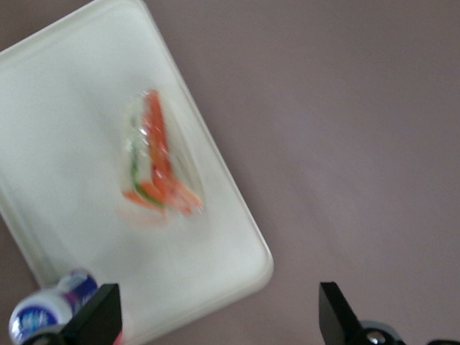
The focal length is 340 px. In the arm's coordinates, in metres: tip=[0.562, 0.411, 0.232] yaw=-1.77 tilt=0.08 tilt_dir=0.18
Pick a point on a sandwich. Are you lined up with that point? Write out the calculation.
Sandwich: pixel (158, 164)
Spot straight below the gripper: (243, 204)
Error right in the image: about -0.095 m
Error up in the image: about 0.049 m
Image right, in the arm's axes = (cos(yaw), sin(yaw)) = (cos(-1.77), sin(-1.77)) = (-0.198, -0.980)
Image up, in the arm's axes = (-sin(yaw), cos(yaw)) = (0.980, -0.198)
Move = error right * image right + error up * image up = -0.095 * (-0.198, -0.980) + 0.049 * (0.980, -0.198) = (0.067, 0.083) m
New position = tip + move = (0.562, 0.411) + (0.067, 0.083) = (0.629, 0.494) m
Length of the move = sqrt(0.067^2 + 0.083^2) = 0.107 m
Lined up (within 0.02 m)? 0.107 >= 0.02, so no
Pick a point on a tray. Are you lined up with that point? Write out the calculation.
Tray: pixel (38, 125)
Spot straight below the gripper: (243, 204)
Error right in the image: about -0.242 m
Error up in the image: about 0.098 m
Image right, in the arm's axes = (cos(yaw), sin(yaw)) = (cos(-1.77), sin(-1.77)) = (-0.198, -0.980)
Image up, in the arm's axes = (-sin(yaw), cos(yaw)) = (0.980, -0.198)
Move = error right * image right + error up * image up = -0.242 * (-0.198, -0.980) + 0.098 * (0.980, -0.198) = (0.144, 0.218) m
New position = tip + move = (0.562, 0.411) + (0.144, 0.218) = (0.706, 0.629) m
Length of the move = sqrt(0.144^2 + 0.218^2) = 0.261 m
Lined up (within 0.02 m)? 0.261 >= 0.02, so no
